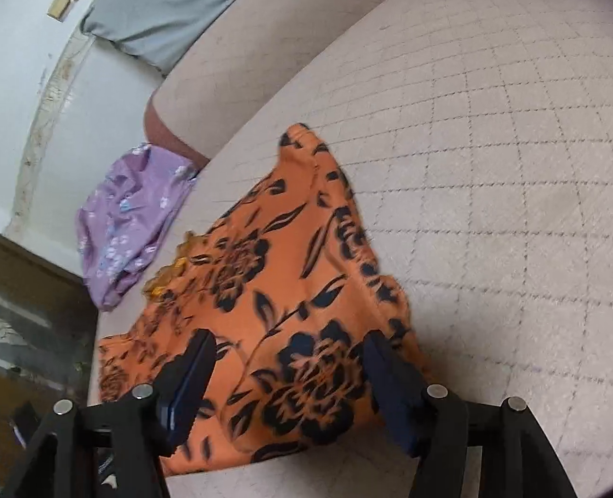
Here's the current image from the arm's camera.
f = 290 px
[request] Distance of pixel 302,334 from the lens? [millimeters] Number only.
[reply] 177
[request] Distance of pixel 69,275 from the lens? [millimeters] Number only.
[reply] 992
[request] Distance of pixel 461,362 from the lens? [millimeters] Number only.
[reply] 126
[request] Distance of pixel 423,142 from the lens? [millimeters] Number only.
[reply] 208
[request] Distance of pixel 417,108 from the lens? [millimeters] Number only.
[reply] 228
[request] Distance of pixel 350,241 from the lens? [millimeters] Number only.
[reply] 188
